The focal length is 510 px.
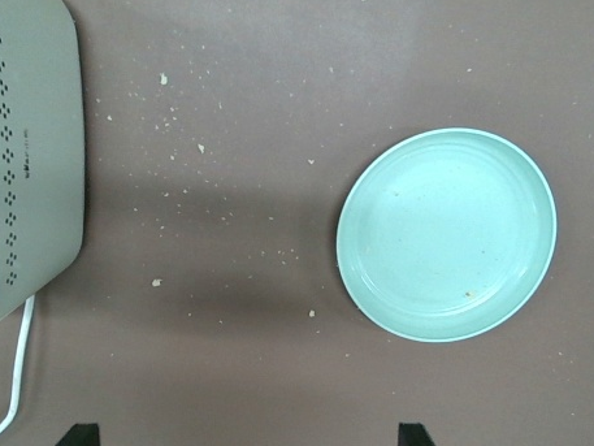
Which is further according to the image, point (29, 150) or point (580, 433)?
point (580, 433)

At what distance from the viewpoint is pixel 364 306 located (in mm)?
469

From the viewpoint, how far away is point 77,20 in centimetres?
41.8

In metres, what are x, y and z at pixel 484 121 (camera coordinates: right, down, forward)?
(0.166, -0.090, 0.455)

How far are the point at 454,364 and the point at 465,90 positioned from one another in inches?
10.53

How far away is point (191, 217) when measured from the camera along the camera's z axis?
461 mm

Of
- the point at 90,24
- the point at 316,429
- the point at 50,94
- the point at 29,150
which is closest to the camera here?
the point at 29,150

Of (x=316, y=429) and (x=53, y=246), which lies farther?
(x=316, y=429)

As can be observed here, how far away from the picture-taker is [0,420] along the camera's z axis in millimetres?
497

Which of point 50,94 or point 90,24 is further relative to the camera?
point 90,24

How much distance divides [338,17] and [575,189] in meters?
0.268

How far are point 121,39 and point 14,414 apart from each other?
379 millimetres

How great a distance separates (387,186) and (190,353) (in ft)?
0.820

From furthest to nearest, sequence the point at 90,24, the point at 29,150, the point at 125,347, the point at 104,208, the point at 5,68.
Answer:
the point at 125,347 > the point at 104,208 > the point at 90,24 > the point at 29,150 > the point at 5,68

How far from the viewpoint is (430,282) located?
0.482 meters

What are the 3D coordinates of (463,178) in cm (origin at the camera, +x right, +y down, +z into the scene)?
(15.0, -4.0, 46.0)

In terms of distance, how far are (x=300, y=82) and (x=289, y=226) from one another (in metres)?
0.128

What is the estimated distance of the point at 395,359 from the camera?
1.657ft

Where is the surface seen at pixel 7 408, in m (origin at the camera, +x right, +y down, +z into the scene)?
(-0.296, 0.190, 0.495)

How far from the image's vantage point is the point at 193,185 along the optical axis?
1.491 feet

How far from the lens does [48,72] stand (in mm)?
353

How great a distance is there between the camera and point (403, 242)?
0.472 meters

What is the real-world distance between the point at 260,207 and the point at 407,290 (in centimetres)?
16.1
